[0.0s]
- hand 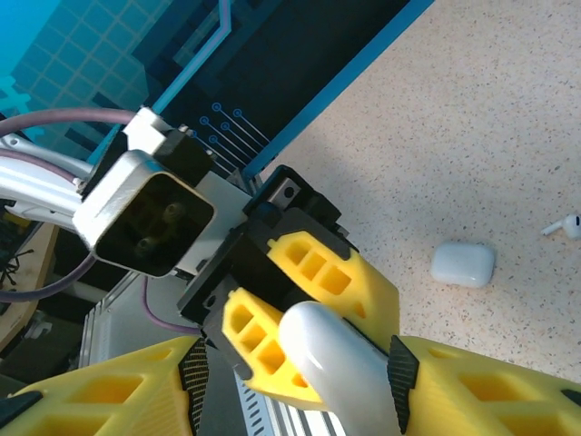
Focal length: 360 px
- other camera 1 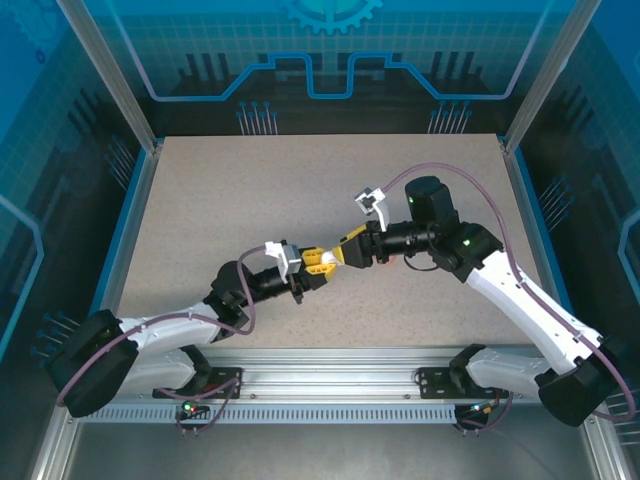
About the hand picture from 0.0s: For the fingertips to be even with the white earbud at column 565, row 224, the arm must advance 22.0 cm.
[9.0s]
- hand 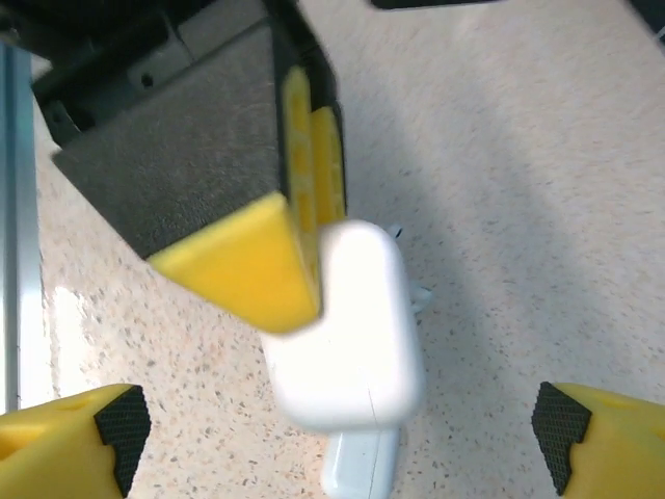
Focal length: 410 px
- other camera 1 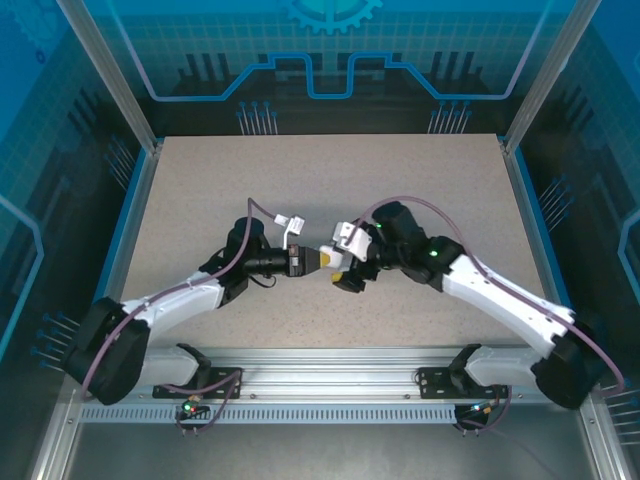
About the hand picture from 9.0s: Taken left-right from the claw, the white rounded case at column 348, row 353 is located 0.2 cm right.
